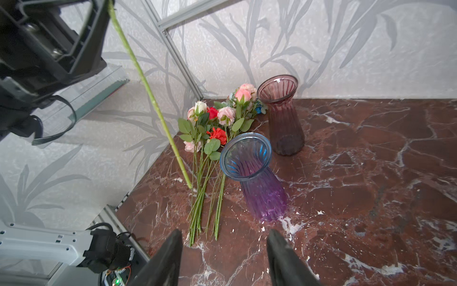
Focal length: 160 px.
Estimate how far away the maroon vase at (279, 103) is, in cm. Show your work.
Physical span: about 22.1 cm
Opposite edges: (276, 76), (285, 155)
Span in pixels = sqrt((285 - 276)^2 + (155 - 76)^2) = 80 px
Depth = focal length * physical span / span in pixels = 160 * 22.1 / 80 = 44.2 cm
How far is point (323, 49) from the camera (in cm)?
51.7
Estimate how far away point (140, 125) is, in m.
0.802
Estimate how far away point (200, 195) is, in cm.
54.2
